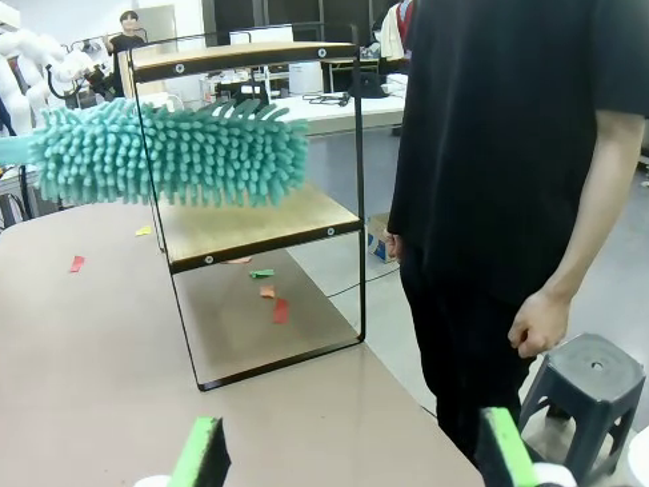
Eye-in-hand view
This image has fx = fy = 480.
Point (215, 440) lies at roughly 12.9 cm from the camera.
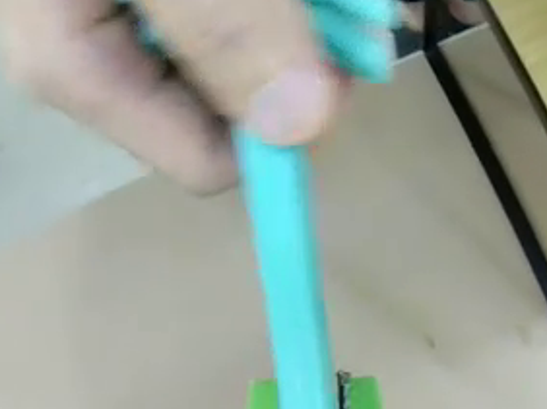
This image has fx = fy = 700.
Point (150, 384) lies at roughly 44.0 cm from the camera.
